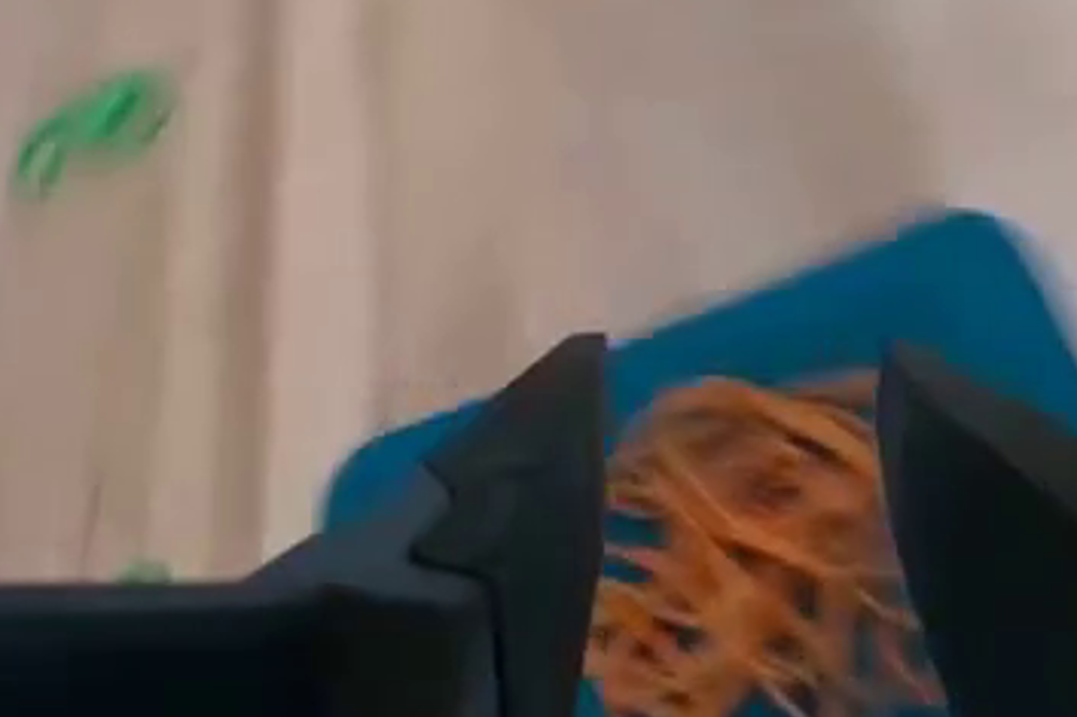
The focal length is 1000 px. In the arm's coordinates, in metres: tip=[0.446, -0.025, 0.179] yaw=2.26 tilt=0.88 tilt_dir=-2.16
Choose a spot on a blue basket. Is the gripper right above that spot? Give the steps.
Blue basket: pixel (901, 315)
Spot straight below the gripper: (926, 579)
Error right in the image ≈ 0.004 m
Error up in the image ≈ 0.061 m
Image right, in the arm's axes = (cos(yaw), sin(yaw)) = (cos(2.26), sin(2.26)) = (-0.636, 0.772)
Image up, in the arm's axes = (-sin(yaw), cos(yaw)) = (-0.772, -0.636)
Move = error right × image right + error up × image up = 0.004 × (-0.636, 0.772) + 0.061 × (-0.772, -0.636) = (-0.050, -0.036) m
Goal = tip + move = (0.446, -0.025) + (-0.050, -0.036) = (0.396, -0.061) m
Length of the move = √((-0.050)² + (-0.036)²) = 0.062 m
Lined up (within 0.02 m)? 0.062 ≥ 0.02, so no
